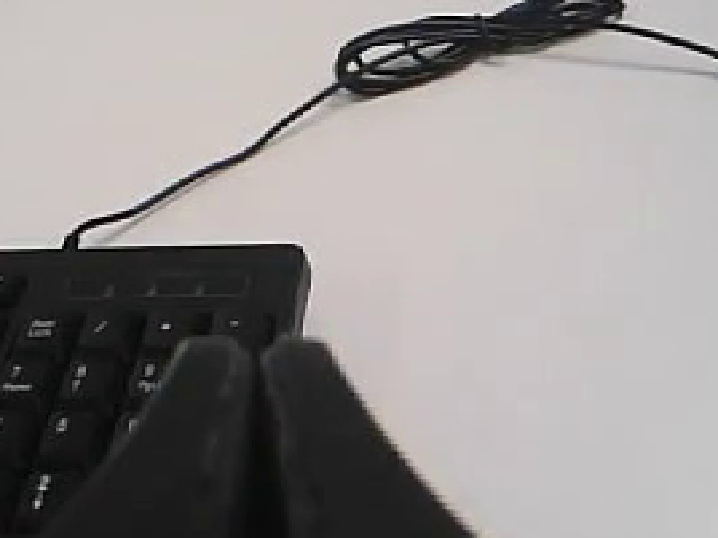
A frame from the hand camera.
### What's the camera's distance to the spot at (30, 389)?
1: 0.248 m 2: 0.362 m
2

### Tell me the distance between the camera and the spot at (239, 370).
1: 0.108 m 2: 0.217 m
1

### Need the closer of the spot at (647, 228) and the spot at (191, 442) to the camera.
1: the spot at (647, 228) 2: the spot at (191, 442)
2

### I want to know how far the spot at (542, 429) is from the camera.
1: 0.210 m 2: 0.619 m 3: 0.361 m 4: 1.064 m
3

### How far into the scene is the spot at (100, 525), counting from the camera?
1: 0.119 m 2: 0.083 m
2

